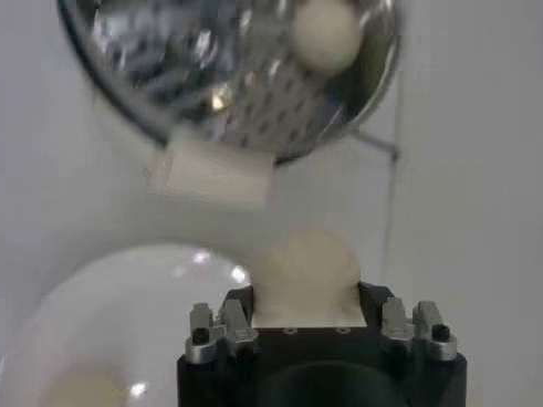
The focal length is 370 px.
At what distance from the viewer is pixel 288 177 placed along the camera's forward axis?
1.693 feet

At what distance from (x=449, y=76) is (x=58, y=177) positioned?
1.898 ft

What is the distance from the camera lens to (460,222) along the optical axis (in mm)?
549

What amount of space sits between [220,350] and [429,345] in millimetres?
88

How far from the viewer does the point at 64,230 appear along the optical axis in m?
0.410

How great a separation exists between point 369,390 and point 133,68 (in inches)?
11.74

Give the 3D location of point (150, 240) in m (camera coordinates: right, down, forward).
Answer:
(-0.143, 0.044, 0.440)

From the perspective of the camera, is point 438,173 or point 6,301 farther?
point 438,173

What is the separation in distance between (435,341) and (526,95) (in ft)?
2.205

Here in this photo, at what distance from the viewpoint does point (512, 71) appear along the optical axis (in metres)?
0.620

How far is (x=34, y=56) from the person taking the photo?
0.416 metres

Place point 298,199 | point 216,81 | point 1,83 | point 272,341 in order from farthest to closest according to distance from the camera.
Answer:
point 298,199, point 1,83, point 216,81, point 272,341

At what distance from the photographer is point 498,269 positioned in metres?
0.572

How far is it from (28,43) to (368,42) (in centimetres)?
36.8

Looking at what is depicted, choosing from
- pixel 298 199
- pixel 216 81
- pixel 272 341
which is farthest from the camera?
pixel 298 199

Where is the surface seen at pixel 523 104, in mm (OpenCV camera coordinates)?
(452, -177, 626)

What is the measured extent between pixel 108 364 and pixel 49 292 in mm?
102

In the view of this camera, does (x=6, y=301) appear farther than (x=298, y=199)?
No

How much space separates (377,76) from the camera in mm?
328

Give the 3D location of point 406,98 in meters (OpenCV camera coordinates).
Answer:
(0.217, -0.167, 0.575)

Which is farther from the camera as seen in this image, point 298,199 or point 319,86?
point 298,199

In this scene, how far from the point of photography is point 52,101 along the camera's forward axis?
0.418 m

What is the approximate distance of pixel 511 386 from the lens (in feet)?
1.784
